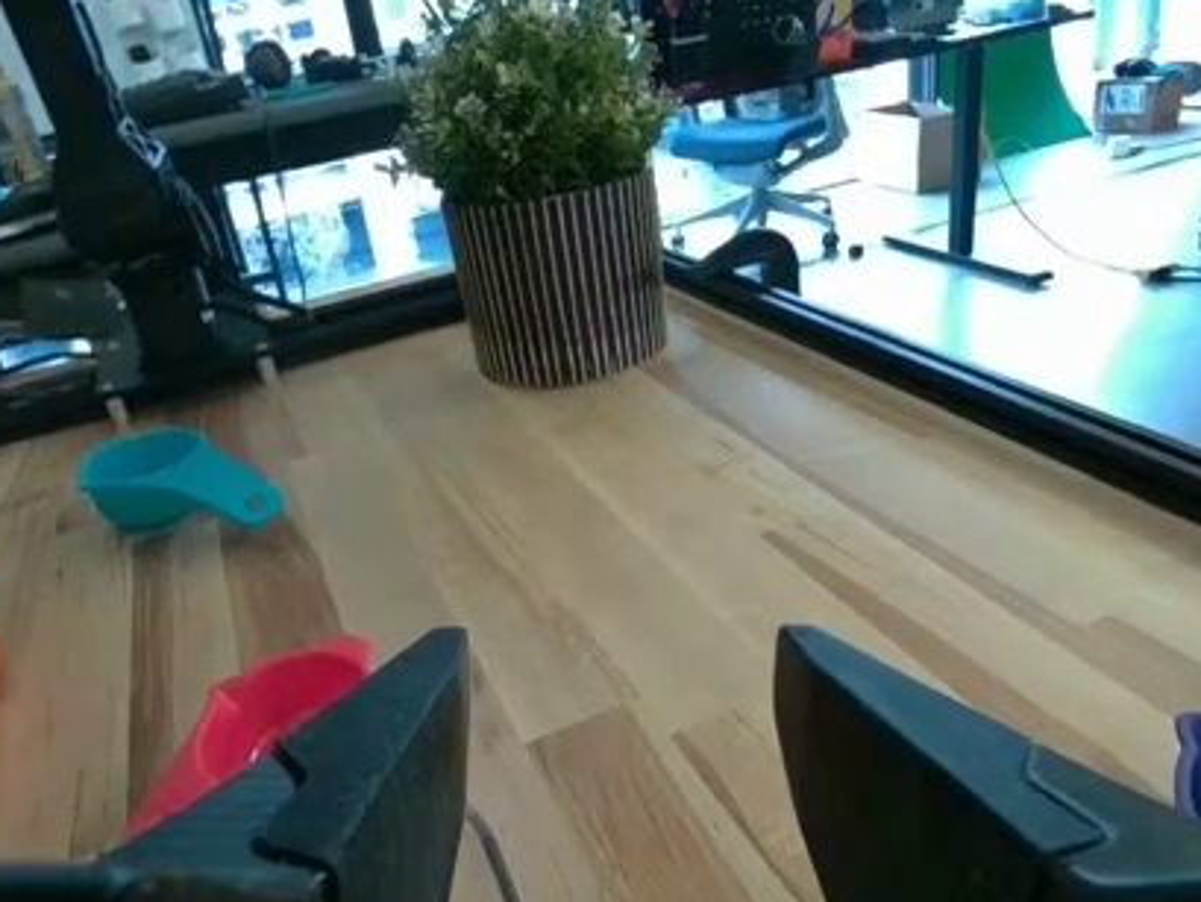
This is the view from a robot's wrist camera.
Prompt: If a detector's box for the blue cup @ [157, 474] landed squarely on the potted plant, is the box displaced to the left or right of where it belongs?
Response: right

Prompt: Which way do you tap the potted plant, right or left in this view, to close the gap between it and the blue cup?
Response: left

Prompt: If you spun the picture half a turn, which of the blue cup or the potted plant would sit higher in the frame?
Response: the blue cup

